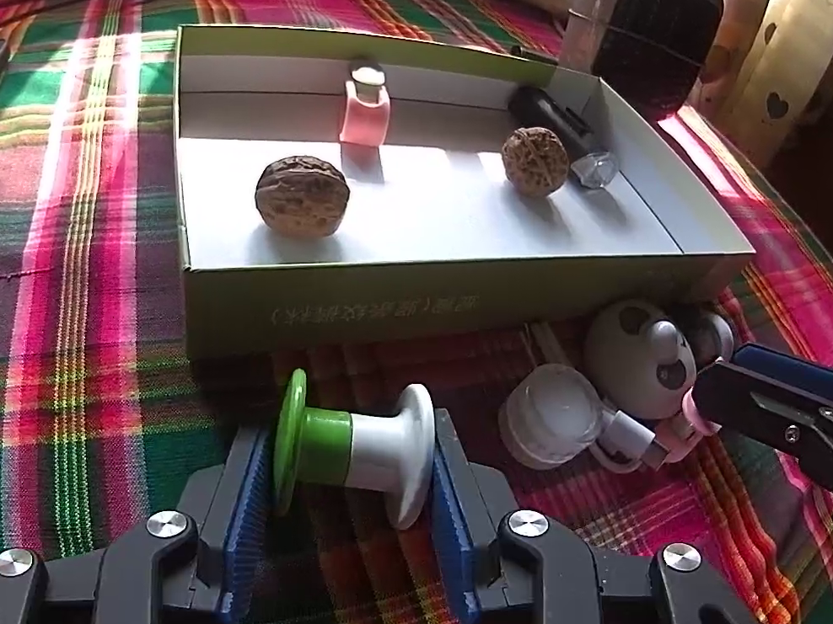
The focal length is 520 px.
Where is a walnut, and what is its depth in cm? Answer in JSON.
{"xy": [301, 193], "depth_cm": 15.7}
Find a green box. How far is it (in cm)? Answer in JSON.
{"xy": [662, 235], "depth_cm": 23.1}
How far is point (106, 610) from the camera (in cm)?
5.5
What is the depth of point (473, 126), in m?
0.251
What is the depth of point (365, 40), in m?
0.221
